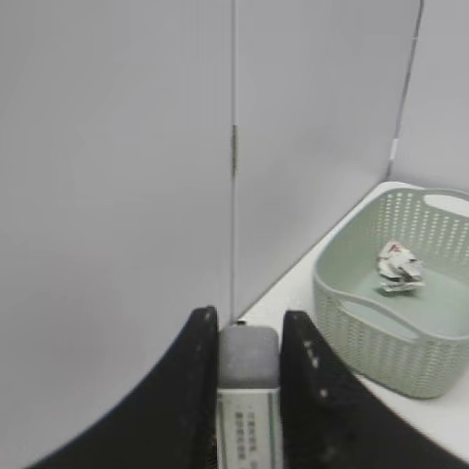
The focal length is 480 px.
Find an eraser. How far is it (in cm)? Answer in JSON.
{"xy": [248, 396], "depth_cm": 9.9}
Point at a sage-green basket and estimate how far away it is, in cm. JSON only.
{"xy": [356, 323], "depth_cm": 40.2}
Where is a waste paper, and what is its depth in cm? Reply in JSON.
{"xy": [400, 269], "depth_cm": 53.1}
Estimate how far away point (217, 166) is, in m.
0.39
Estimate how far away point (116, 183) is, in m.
0.31
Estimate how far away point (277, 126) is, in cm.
44.4
